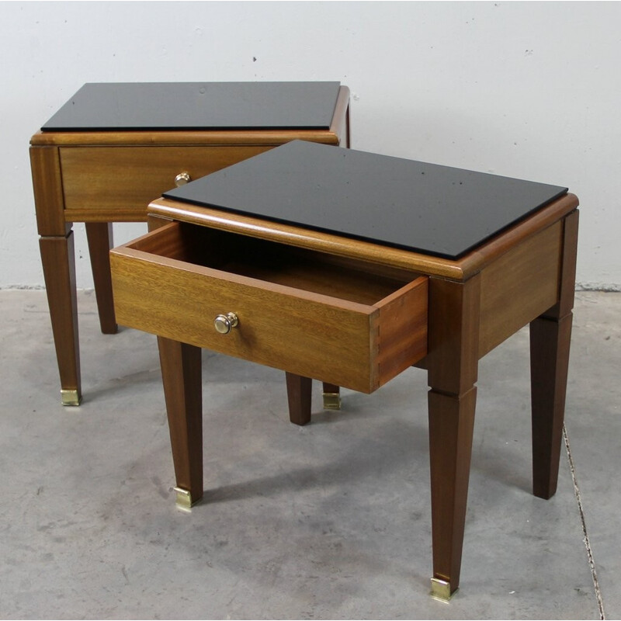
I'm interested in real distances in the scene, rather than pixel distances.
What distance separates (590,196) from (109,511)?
1.47 metres

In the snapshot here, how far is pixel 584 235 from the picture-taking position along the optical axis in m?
2.71

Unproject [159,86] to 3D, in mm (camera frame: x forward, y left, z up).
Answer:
(2266, 319, 473)

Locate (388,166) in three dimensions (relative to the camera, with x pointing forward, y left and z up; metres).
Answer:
(1.76, -0.13, 0.24)

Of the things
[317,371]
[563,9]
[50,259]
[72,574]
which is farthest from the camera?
[563,9]

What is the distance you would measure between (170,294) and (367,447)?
0.69 m

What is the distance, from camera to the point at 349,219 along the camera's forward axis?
151 cm

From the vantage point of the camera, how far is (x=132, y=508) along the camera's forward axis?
186 centimetres

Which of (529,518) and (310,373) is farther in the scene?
(529,518)

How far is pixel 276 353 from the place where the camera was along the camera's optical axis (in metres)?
1.43

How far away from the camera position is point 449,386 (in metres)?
1.46

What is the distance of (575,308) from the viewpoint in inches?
104

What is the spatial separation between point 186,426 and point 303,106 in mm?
679

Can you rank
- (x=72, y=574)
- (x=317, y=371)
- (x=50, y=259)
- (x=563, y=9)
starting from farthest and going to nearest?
(x=563, y=9), (x=50, y=259), (x=72, y=574), (x=317, y=371)

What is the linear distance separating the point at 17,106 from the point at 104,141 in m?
0.86

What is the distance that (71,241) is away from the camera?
6.90 ft

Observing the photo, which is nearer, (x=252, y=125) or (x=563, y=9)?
(x=252, y=125)

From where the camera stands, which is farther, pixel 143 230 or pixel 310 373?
pixel 143 230

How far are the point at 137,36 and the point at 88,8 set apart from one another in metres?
0.13

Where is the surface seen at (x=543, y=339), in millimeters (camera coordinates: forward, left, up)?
(1720, -374, -47)

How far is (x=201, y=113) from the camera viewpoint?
6.69 feet

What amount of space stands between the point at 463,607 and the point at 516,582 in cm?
10

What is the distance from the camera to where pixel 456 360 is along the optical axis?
4.71 ft
